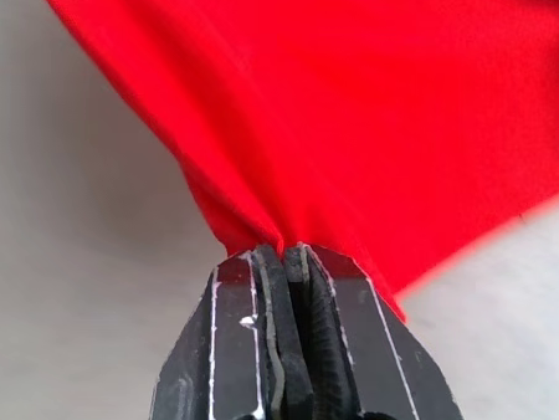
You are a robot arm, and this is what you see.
- the spot at pixel (x=246, y=372) distance to camera: 0.06 metres
- the spot at pixel (x=149, y=25) or the spot at pixel (x=527, y=25) farther away: the spot at pixel (x=527, y=25)
- Euclidean the spot at pixel (x=209, y=82)–the cloth at (x=337, y=77): 0.06 metres
- the cloth at (x=337, y=77) depth estimate: 0.16 metres
- nearer of the spot at pixel (x=518, y=73) and the spot at pixel (x=360, y=377): the spot at pixel (x=360, y=377)
- nearer to lens (the spot at pixel (x=209, y=82) / the spot at pixel (x=545, y=149)): the spot at pixel (x=209, y=82)
